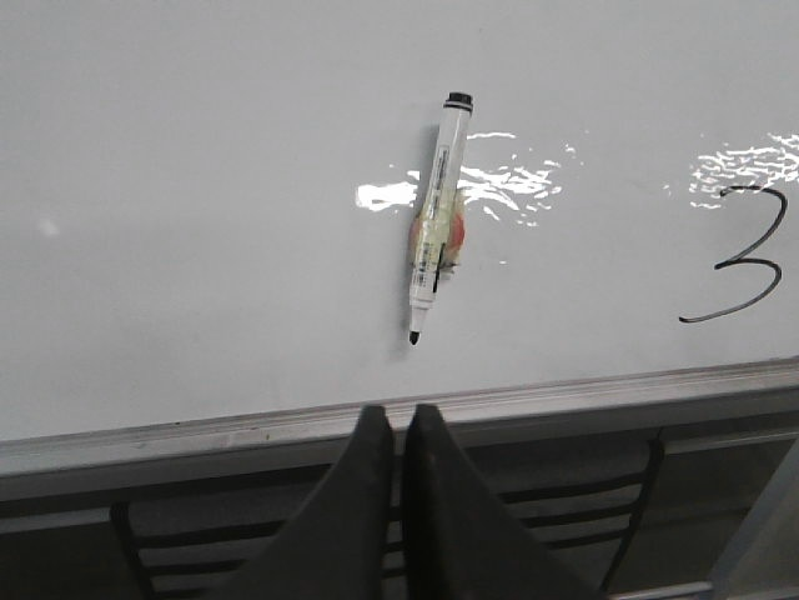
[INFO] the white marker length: 135 mm
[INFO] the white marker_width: 17 mm
